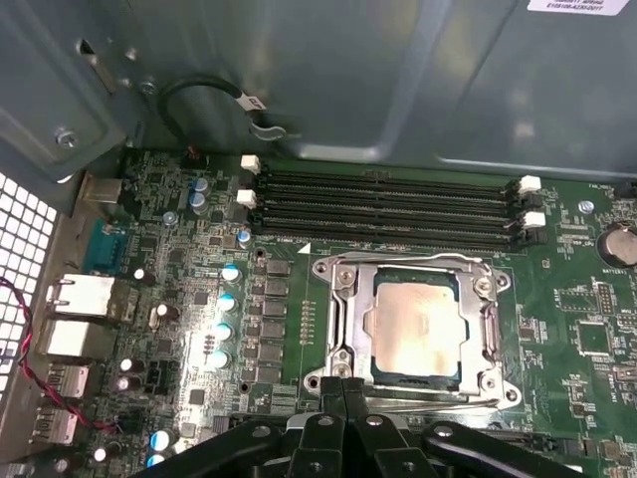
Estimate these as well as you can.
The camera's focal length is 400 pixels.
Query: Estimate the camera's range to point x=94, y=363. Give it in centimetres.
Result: 17 cm
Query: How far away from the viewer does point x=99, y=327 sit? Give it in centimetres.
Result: 17 cm
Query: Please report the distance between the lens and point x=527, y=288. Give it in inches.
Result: 8 in
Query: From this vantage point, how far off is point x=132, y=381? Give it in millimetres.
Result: 175 mm
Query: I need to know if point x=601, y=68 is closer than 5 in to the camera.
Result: nope
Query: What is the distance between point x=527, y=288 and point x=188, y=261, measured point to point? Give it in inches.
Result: 7 in
